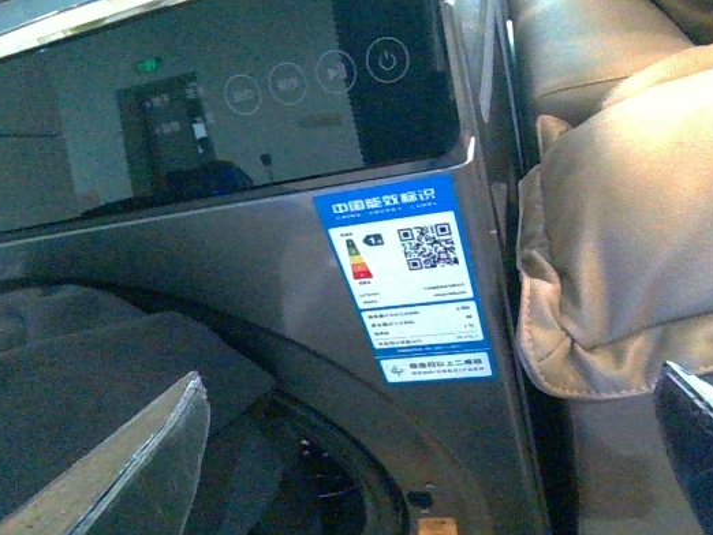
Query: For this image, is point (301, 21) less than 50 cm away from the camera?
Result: yes
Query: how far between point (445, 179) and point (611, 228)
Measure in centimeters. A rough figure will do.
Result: approx. 10 cm
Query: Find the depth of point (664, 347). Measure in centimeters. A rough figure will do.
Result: approx. 27 cm
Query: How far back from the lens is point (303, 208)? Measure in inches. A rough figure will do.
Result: approx. 11 in
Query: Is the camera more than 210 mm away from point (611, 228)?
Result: yes
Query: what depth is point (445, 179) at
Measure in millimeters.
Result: approx. 240 mm
